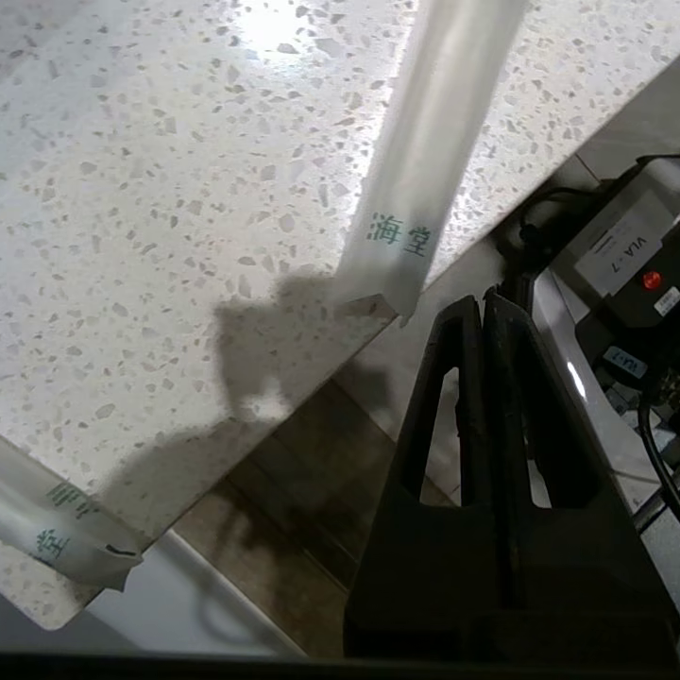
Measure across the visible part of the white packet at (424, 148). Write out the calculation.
Real span ≈ 3.0 cm
Edge pixels: (382, 133), (465, 164)
Span in pixels = √((465 − 382)² + (164 − 133)²) = 89 px
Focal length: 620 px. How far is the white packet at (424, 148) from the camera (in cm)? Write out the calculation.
Distance = focal length × real span ÷ span in pixels = 620 × 3.0 ÷ 89 = 20.9 cm
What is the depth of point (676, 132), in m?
1.016
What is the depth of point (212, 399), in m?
0.220
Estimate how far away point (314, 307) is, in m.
0.219
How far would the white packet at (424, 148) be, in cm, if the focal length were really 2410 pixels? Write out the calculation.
Distance = focal length × real span ÷ span in pixels = 2410 × 3.0 ÷ 89 = 81.2 cm
